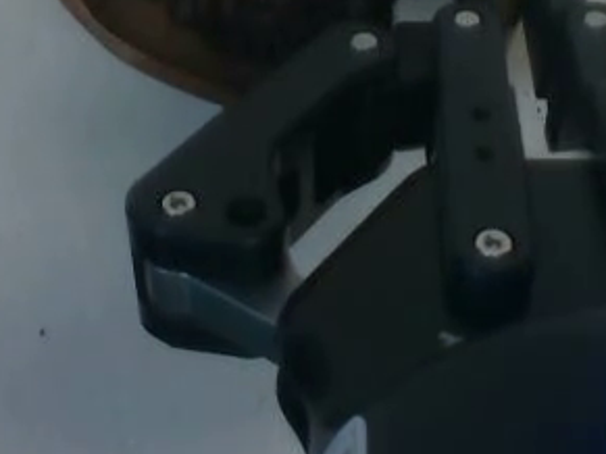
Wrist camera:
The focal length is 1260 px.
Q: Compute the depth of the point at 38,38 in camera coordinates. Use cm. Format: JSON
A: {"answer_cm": 29.8}
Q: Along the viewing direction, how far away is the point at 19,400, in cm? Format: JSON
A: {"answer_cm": 38.5}
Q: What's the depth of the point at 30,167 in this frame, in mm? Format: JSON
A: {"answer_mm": 325}
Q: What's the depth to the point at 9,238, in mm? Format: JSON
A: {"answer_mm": 342}
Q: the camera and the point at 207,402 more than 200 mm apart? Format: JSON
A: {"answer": true}
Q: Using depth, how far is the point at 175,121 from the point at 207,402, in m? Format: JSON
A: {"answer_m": 0.104}
